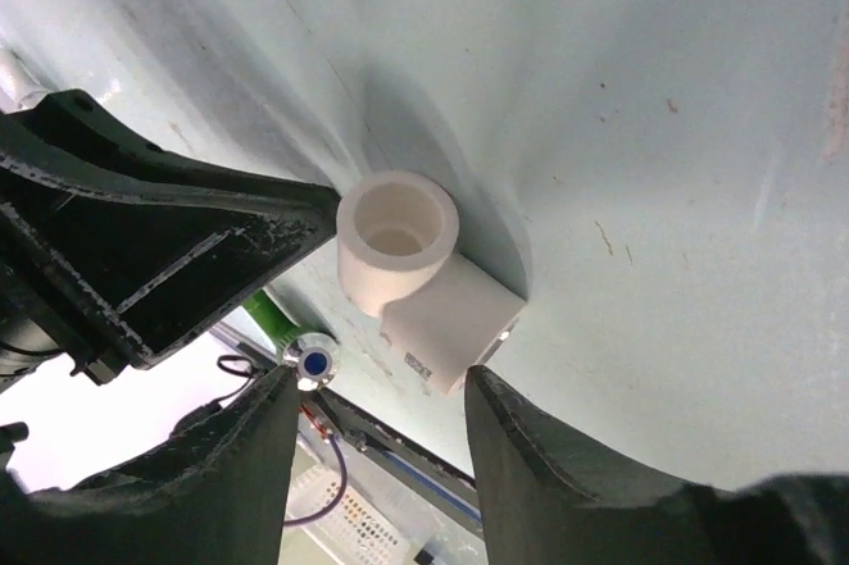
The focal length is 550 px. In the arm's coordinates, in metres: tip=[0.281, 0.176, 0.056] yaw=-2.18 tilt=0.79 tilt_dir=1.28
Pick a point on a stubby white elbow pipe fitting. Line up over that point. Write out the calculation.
Stubby white elbow pipe fitting: pixel (448, 310)
Going straight down, the gripper lands at: (437, 314)
Gap right in the picture ≈ 0.001 m
Gap up in the picture ≈ 0.000 m
Picture right, in the arm's axes = (cos(yaw), sin(yaw)) = (cos(-2.18), sin(-2.18)) = (-0.572, -0.820)
Picture up, in the arm's axes = (-sin(yaw), cos(yaw)) = (0.820, -0.572)
Move = gap right × picture right + gap up × picture up = 0.001 × (-0.572, -0.820) + 0.000 × (0.820, -0.572) = (-0.001, -0.001) m
Target = tip + move = (0.281, 0.176) + (-0.001, -0.001) = (0.280, 0.175) m
Length of the move = √((-0.001)² + (-0.001)²) = 0.001 m
Lined up before moving (within 0.02 m)? 0.001 < 0.02, so yes
